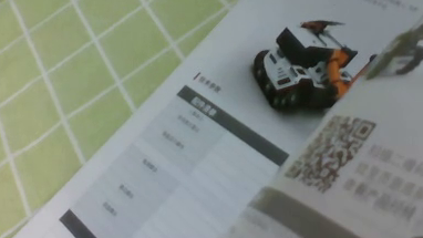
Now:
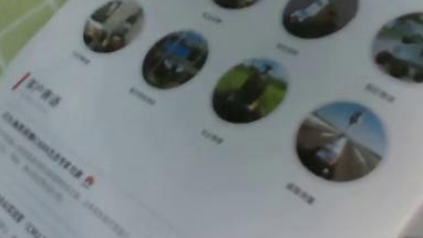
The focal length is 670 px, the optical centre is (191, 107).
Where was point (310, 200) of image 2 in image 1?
out of view
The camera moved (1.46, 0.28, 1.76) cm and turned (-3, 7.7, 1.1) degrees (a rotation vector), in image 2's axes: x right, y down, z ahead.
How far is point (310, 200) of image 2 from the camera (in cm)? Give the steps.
Match in image 1: out of view, so can't triangulate
Depth ≈ 26.2 cm
